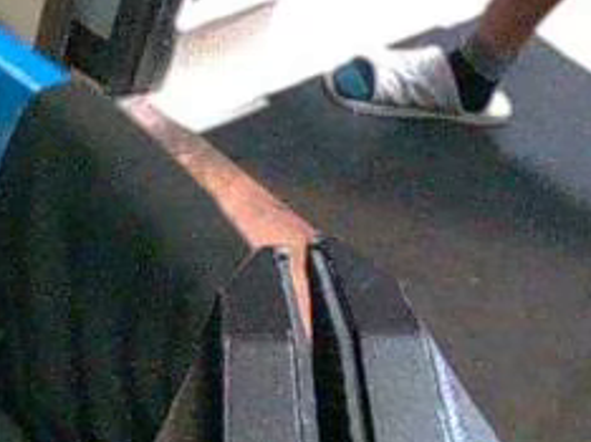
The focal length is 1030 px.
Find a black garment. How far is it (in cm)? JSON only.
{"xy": [104, 258], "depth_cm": 23.2}
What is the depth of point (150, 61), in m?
1.188
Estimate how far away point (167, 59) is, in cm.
120.7
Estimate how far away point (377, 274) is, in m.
0.098
